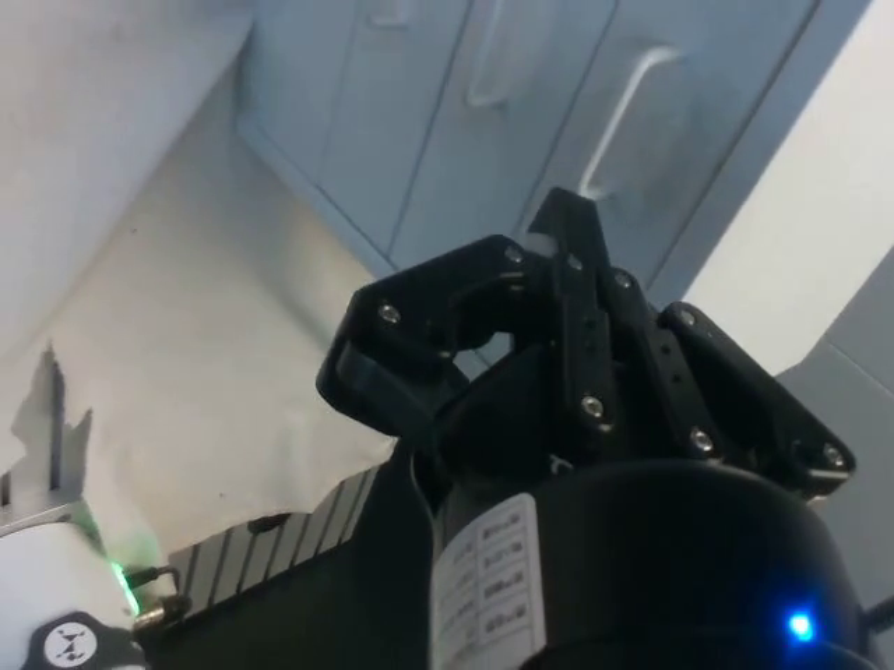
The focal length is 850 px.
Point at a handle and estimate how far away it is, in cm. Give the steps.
Position in the image: (520, 24)
Opposite edges: (480, 45), (541, 61)
Apparent size = √((541 − 480)² + (61 − 45)²) = 63 px
Actual size ≈ 3.0 cm
Distance from the camera = focal length × actual size ÷ apparent size = 850 × 3.0 ÷ 63 = 40.5 cm
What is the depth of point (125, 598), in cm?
75.0
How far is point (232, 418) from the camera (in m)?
0.823
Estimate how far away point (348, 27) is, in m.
0.474
